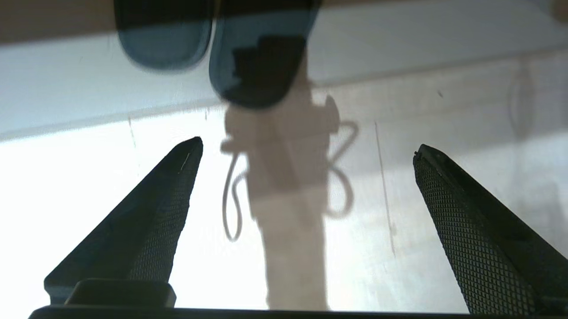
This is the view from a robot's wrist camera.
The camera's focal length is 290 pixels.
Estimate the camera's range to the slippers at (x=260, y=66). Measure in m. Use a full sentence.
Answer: The image puts the slippers at (x=260, y=66) at a depth of 0.278 metres.
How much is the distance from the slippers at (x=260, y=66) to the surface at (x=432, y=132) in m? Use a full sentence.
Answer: The Euclidean distance from the slippers at (x=260, y=66) to the surface at (x=432, y=132) measures 0.285 metres.
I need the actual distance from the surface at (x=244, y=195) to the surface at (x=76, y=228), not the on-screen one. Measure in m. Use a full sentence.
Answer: The estimated distance from the surface at (x=76, y=228) to the surface at (x=244, y=195) is 0.203 metres.
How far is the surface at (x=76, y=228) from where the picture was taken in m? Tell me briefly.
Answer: The depth of the surface at (x=76, y=228) is 0.343 metres.
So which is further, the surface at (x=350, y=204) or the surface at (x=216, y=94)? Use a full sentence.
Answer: Out of the surface at (x=350, y=204) and the surface at (x=216, y=94), the one further from the camera is the surface at (x=350, y=204).
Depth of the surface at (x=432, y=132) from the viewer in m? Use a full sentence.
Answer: The surface at (x=432, y=132) has a depth from the camera of 0.423 metres.
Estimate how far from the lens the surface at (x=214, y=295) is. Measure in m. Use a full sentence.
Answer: In camera coordinates, the surface at (x=214, y=295) has a depth of 0.381 metres.
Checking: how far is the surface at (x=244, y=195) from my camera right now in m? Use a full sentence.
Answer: The surface at (x=244, y=195) has a depth from the camera of 0.378 metres.
